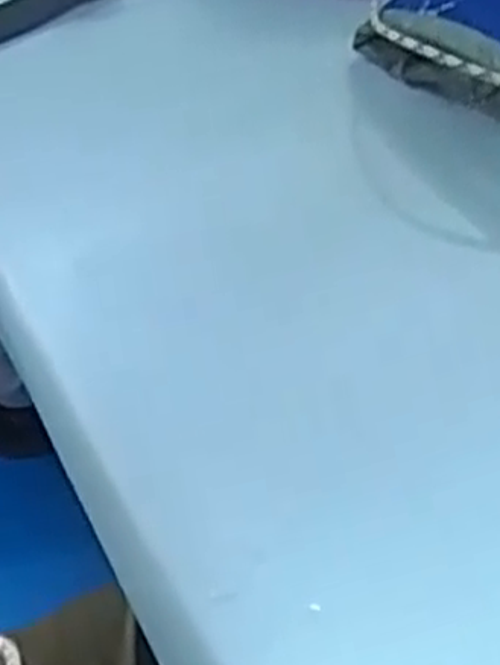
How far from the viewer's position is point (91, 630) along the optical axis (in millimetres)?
600

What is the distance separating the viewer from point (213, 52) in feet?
2.03

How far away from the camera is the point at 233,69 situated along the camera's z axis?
0.62m

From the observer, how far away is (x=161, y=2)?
0.63 metres

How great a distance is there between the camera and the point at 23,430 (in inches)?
45.09

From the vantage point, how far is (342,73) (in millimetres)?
598

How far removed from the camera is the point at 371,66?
590 mm
